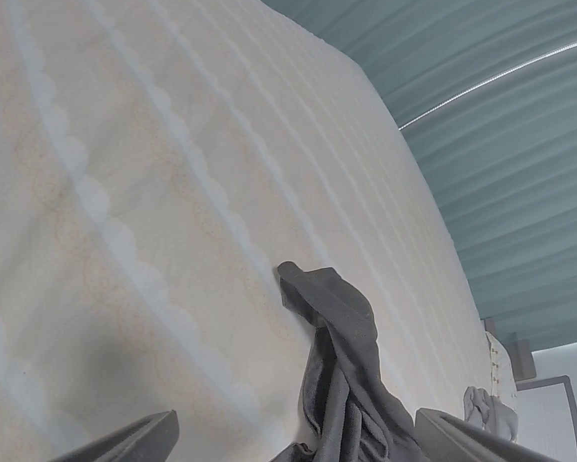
Between the point at (267, 192) and the point at (467, 275), what's closest to the camera?
[A] the point at (467, 275)
[B] the point at (267, 192)
Answer:
B
From where this photo was taken, how far away is the point at (289, 374)?
[A] 4.0 inches
[B] 6.3 inches
[C] 2.6 inches
[D] 9.8 inches
Answer:
B
camera to the point at (160, 96) distance pls
[A] 7.3 inches
[B] 4.2 inches
Answer:
A
Depth to the point at (298, 145), please.
[A] 19.7 inches
[B] 32.6 inches
[C] 11.9 inches
Answer:
C
which is nearer, the point at (155, 232) or the point at (507, 237)
[A] the point at (507, 237)
[B] the point at (155, 232)
Answer:
B
How long would a straight line from the point at (155, 232) to the point at (298, 145) be?
[A] 8.2 inches
[B] 13.4 inches
Answer:
A
